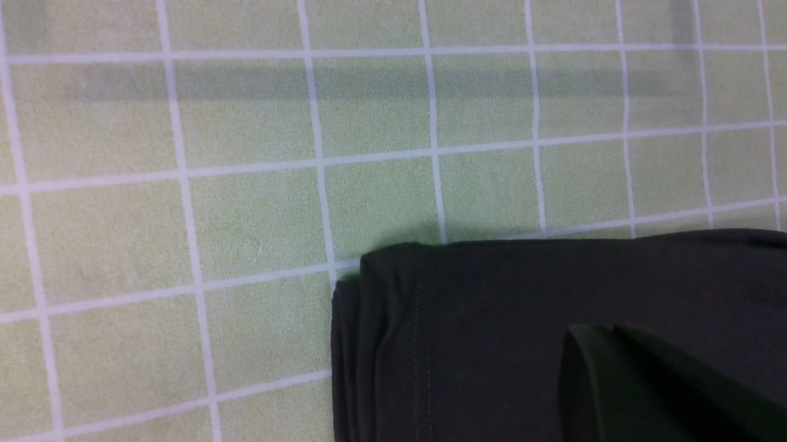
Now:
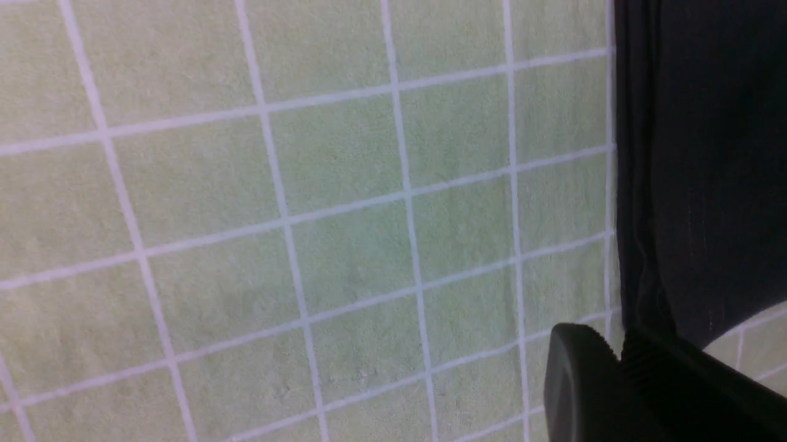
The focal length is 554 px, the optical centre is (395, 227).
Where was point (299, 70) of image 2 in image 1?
out of view
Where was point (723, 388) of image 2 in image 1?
on the gripper
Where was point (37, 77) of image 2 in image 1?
out of view
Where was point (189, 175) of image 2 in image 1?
out of view
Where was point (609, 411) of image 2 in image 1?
on the gripper
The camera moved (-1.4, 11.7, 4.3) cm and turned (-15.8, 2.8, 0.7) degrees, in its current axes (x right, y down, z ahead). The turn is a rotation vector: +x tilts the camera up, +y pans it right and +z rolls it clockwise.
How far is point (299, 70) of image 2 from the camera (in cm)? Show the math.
Same point in image 1: out of view, so can't triangulate
Estimated depth ≈ 18.9 cm
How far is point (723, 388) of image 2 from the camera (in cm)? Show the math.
Same point in image 1: it moves with the camera, so can't triangulate
Estimated depth ≈ 9.3 cm
